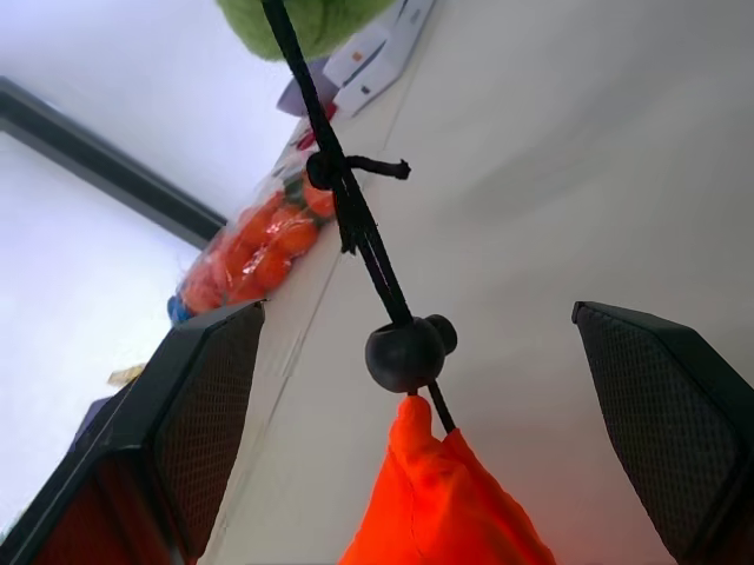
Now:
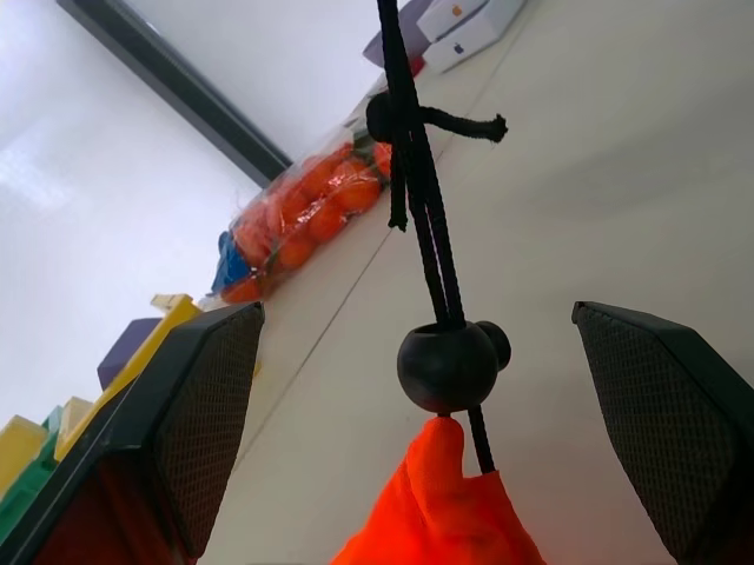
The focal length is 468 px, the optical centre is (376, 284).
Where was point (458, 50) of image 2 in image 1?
[365, 91]
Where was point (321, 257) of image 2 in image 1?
[272, 303]
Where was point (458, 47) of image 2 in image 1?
[365, 89]
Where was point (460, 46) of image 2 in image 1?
[366, 87]
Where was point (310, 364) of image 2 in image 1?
[280, 404]
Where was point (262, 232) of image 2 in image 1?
[210, 290]
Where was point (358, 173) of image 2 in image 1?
[294, 217]
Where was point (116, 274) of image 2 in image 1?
[63, 364]
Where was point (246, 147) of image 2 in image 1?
[179, 213]
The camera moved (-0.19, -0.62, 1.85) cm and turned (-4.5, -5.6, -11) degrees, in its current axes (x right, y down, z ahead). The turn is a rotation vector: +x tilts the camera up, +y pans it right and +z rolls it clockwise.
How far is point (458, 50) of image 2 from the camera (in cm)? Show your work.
Same point in image 1: (365, 91)
Lens distortion: small
Corrected for the turn = (365, 91) rotated by (4.5, 5.6, 11) degrees = (453, 51)
Parallax in x = 453 - 458 = -5 px, too small to triangulate
Estimated depth ≈ 46.9 cm
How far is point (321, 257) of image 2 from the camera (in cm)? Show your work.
Same point in image 1: (272, 303)
Lens distortion: small
Corrected for the turn = (272, 303) rotated by (4.5, 5.6, 11) degrees = (321, 251)
Parallax in y = 251 - 257 = -6 px, too small to triangulate
Estimated depth ≈ 40.7 cm
